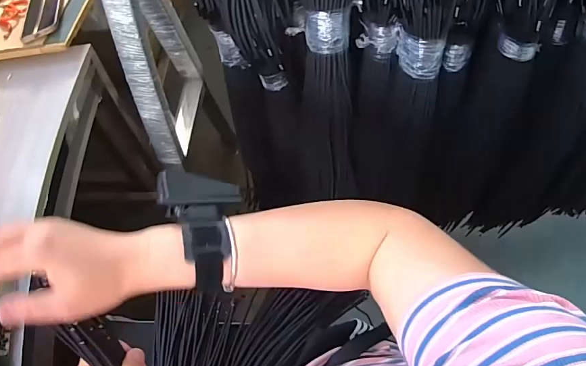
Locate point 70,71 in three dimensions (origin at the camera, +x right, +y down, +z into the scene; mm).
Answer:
(-384, -172, 615)

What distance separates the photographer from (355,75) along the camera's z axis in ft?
1.743

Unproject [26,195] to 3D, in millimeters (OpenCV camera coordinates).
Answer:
(-371, 34, 491)

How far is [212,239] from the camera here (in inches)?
12.04

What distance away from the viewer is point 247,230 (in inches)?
12.75

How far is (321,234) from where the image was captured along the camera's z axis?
0.326 m

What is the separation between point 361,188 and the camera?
0.715 metres

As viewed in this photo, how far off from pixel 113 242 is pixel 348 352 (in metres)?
0.327

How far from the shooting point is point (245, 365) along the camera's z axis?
51.0 cm

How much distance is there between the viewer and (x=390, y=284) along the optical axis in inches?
11.85

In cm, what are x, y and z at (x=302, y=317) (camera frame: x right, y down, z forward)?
(1.0, 18.9, 56.1)

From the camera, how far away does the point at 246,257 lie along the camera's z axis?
0.324 metres

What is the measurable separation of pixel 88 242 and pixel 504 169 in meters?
0.562

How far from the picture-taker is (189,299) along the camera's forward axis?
601 millimetres

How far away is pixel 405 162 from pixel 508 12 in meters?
0.311
